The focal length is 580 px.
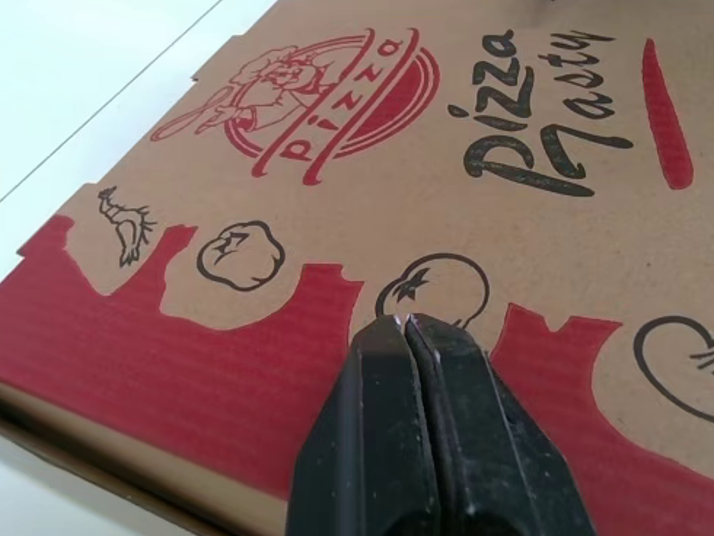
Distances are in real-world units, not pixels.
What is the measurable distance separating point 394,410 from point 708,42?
149mm

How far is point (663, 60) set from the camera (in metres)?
0.154

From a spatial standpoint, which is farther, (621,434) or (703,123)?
(703,123)

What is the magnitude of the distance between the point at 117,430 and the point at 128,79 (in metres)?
0.212

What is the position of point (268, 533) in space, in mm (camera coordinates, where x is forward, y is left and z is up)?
(117, 18, -55)

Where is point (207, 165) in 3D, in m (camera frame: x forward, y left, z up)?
(0.161, 0.042, 0.029)

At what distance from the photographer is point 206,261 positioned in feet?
0.440

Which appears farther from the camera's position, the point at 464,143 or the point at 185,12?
the point at 185,12

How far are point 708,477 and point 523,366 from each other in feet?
0.103

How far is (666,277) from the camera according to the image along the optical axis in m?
0.107

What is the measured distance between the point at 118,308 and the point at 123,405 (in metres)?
0.026

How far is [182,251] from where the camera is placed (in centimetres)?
13.8

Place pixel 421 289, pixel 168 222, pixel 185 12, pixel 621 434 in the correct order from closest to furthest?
pixel 621 434 → pixel 421 289 → pixel 168 222 → pixel 185 12

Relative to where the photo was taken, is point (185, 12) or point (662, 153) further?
point (185, 12)

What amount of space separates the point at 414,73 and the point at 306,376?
10.5 centimetres

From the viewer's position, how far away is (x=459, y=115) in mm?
154

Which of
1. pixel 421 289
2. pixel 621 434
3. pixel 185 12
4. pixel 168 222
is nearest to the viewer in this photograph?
pixel 621 434

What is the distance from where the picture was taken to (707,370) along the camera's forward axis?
9.4cm

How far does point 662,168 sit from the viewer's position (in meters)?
0.127

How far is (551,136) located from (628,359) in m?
0.065

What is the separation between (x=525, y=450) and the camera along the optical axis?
63 mm

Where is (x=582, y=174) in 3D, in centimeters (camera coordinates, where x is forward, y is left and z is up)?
(13.0, -5.1, 2.1)

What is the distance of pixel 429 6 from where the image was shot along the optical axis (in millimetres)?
195
